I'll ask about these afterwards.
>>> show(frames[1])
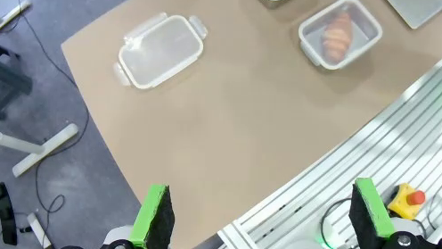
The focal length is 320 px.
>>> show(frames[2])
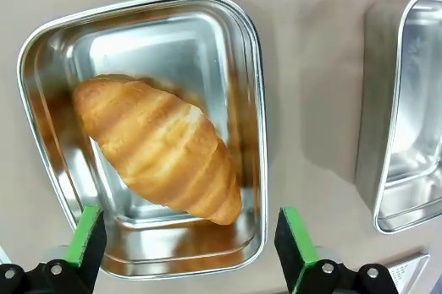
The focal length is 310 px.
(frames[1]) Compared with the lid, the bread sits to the right in the photo.
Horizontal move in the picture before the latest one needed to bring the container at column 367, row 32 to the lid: left.
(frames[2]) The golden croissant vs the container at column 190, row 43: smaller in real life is the golden croissant.
